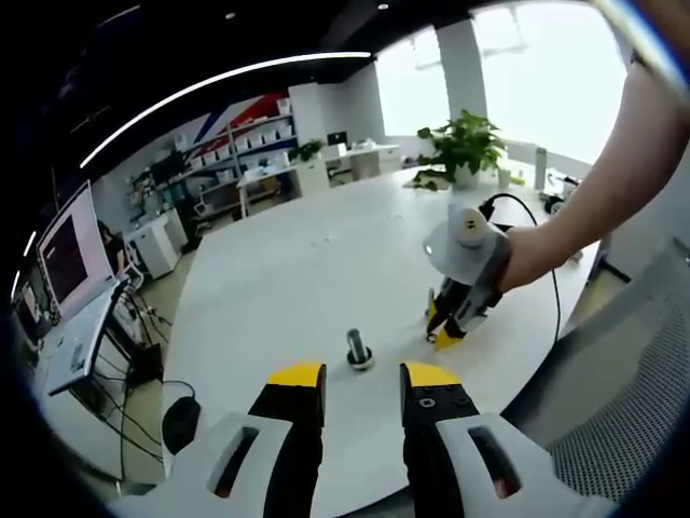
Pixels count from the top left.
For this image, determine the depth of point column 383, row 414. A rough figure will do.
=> 0.24 m
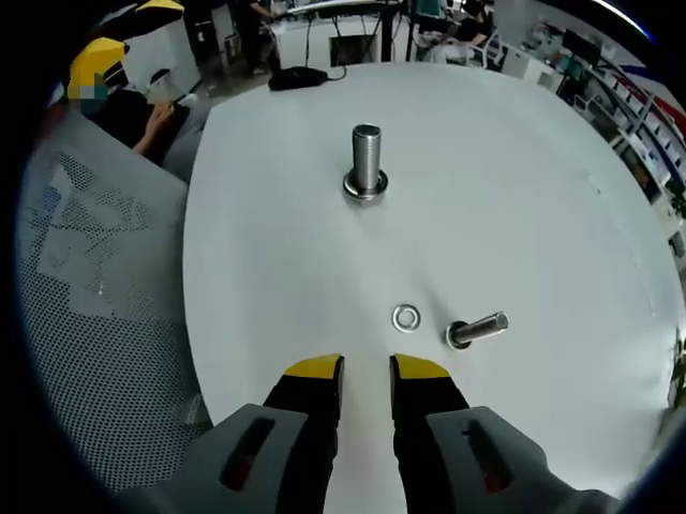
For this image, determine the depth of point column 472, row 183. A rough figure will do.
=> 0.20 m
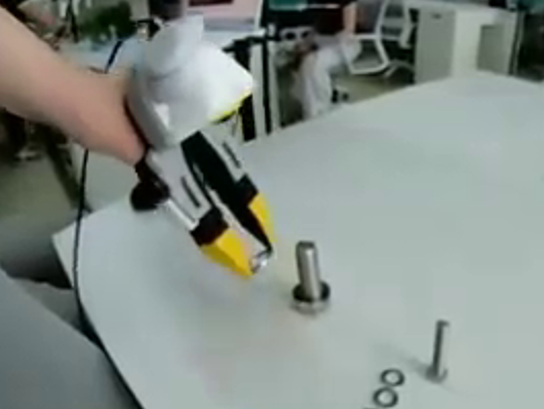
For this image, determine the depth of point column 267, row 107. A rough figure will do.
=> 2.35 m
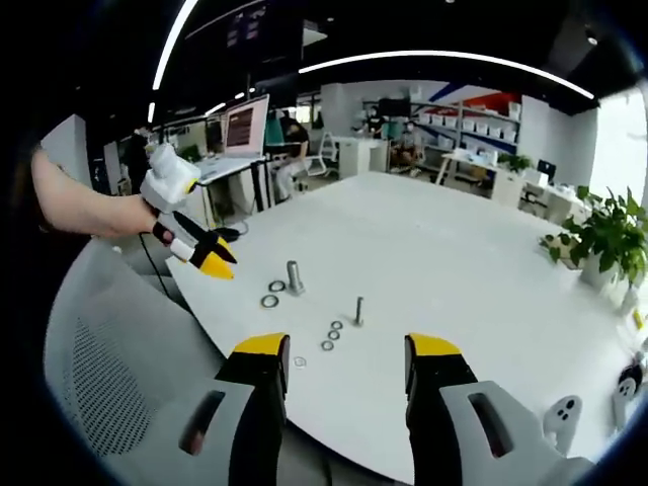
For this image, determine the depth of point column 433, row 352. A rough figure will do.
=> 0.08 m
